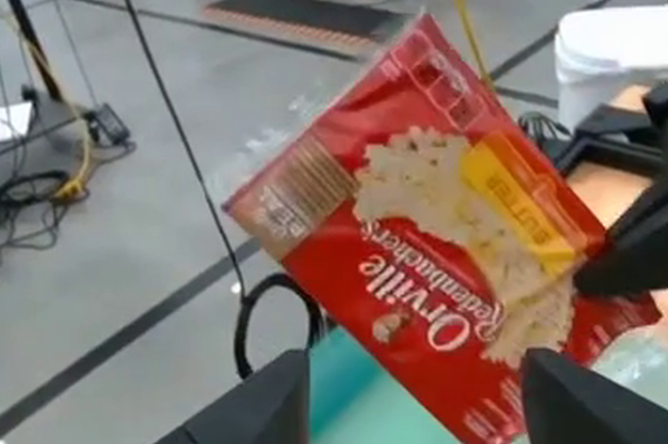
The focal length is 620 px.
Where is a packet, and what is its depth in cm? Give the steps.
Pixel: (423, 222)
Edges: (358, 340), (546, 160)
Span in pixels = sqrt((546 - 358)**2 + (340 - 160)**2) = 260 px
Real span ~ 10.3 cm
Depth = focal length * real span / span in pixels = 620 * 10.3 / 260 = 24.6 cm
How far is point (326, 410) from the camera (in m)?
0.37
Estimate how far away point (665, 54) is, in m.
1.31
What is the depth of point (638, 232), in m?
0.24
